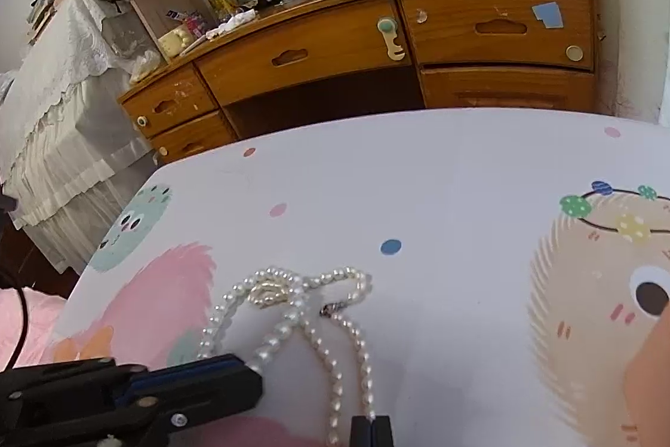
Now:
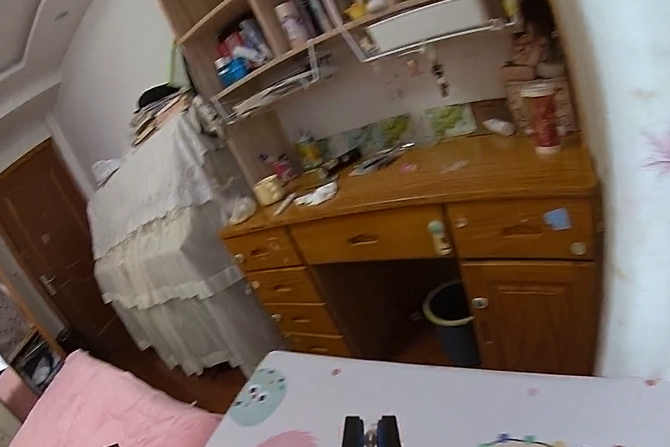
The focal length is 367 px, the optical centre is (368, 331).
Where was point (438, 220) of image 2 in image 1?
[389, 17]
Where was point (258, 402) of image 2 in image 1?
[128, 232]
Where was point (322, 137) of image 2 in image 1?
out of view
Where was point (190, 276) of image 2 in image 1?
[89, 159]
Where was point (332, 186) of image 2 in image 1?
[251, 12]
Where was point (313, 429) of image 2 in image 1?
[204, 238]
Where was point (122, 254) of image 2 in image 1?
[22, 166]
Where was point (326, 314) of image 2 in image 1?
hidden
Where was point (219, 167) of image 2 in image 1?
[120, 31]
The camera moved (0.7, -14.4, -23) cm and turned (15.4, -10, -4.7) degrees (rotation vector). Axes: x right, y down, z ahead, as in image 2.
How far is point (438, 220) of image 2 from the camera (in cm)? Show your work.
In image 1: (389, 17)
Lens distortion: too large to triangulate
Depth ≈ 80.3 cm
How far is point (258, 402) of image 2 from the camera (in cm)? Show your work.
In image 1: (128, 232)
Lens distortion: too large to triangulate
Depth ≈ 57.7 cm
